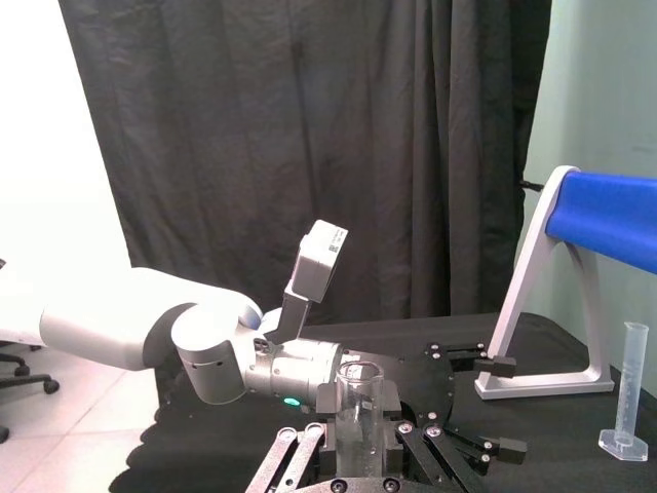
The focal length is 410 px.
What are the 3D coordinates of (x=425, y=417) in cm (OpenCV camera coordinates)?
(6.9, 12.2, 29.9)

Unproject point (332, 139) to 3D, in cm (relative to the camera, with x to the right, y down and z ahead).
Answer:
(-0.1, -31.8, 112.8)

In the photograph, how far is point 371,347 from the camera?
62.4 centimetres

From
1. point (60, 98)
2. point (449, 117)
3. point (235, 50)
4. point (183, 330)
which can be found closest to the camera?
point (183, 330)

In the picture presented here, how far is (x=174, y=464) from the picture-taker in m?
0.422

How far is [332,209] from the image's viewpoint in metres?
1.177

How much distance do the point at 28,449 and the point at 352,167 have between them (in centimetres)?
162.5

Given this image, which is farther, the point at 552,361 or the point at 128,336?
the point at 552,361

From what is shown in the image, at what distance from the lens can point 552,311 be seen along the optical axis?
120.6 centimetres

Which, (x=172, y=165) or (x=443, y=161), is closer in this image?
(x=443, y=161)

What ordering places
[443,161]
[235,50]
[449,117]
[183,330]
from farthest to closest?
1. [235,50]
2. [443,161]
3. [449,117]
4. [183,330]

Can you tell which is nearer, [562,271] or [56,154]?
[562,271]

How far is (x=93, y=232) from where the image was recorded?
73.76 inches

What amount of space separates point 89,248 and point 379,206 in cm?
149.9

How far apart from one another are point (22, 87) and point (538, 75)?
2.019m

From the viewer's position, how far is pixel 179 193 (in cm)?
122.9

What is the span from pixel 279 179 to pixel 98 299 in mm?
829

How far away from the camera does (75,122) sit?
174.2cm

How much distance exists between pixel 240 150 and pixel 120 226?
45.3cm

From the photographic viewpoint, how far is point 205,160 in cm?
119.9

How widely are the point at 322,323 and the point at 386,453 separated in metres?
1.147

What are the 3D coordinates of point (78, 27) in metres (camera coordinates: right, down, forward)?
(-0.737, -0.655, 1.162)

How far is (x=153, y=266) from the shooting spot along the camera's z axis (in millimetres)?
1277
